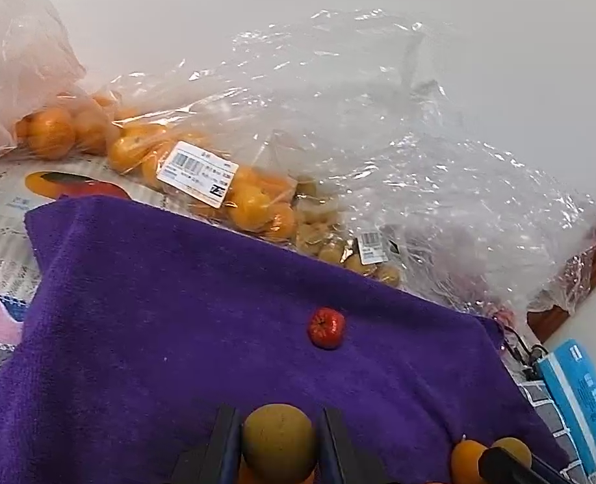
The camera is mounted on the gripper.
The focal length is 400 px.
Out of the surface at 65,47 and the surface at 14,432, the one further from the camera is the surface at 65,47.
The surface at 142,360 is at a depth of 16.0cm.
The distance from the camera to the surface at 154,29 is 30.8cm.
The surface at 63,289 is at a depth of 13.6cm.
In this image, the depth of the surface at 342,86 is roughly 33.2cm.
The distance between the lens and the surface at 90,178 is 26.9cm.
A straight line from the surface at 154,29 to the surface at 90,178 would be 15.3cm long.
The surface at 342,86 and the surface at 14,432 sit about 33.5cm from each other.
